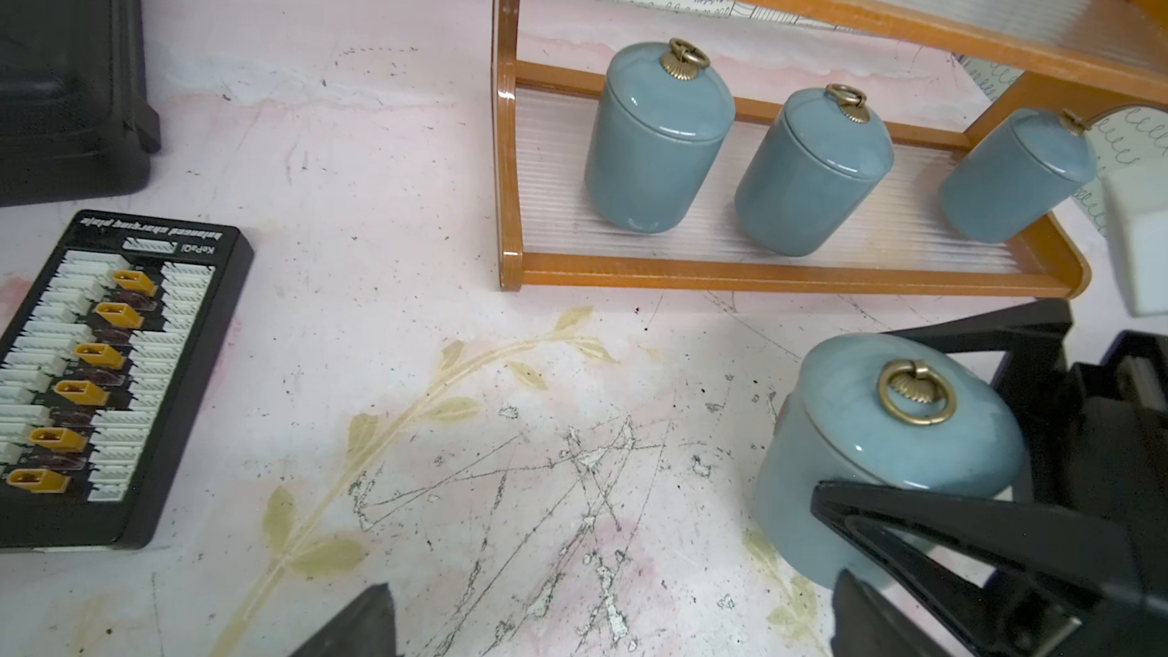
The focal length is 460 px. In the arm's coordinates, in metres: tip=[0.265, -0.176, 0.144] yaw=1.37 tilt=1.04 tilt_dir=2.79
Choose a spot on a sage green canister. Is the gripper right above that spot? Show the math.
Sage green canister: pixel (822, 158)
Spot straight below the gripper: (545, 631)
Gap right in the image ≈ 0.129 m
Gap up in the image ≈ 0.221 m
Image right, in the arm's axes = (cos(yaw), sin(yaw)) = (cos(1.37), sin(1.37)) = (0.199, 0.980)
Image up, in the arm's axes = (-sin(yaw), cos(yaw)) = (-0.980, 0.199)
Move = gap right · image right + gap up · image up = 0.129 · (0.199, 0.980) + 0.221 · (-0.980, 0.199) = (-0.191, 0.170) m
Goal = tip + move = (0.265, -0.176) + (-0.191, 0.170) = (0.074, -0.006) m
Distance to move = √((-0.191)² + 0.170²) = 0.256 m
Lined up (within 0.02 m)? 0.256 ≥ 0.02, so no
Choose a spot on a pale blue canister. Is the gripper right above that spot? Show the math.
Pale blue canister: pixel (664, 119)
Spot straight below the gripper: (545, 631)
Gap right in the image ≈ 0.031 m
Gap up in the image ≈ 0.213 m
Image right, in the arm's axes = (cos(yaw), sin(yaw)) = (cos(1.37), sin(1.37)) = (0.199, 0.980)
Image up, in the arm's axes = (-sin(yaw), cos(yaw)) = (-0.980, 0.199)
Move = gap right · image right + gap up · image up = 0.031 · (0.199, 0.980) + 0.213 · (-0.980, 0.199) = (-0.203, 0.073) m
Goal = tip + move = (0.265, -0.176) + (-0.203, 0.073) = (0.062, -0.103) m
Distance to move = √((-0.203)² + 0.073²) = 0.216 m
Lined up (within 0.02 m)? 0.216 ≥ 0.02, so no
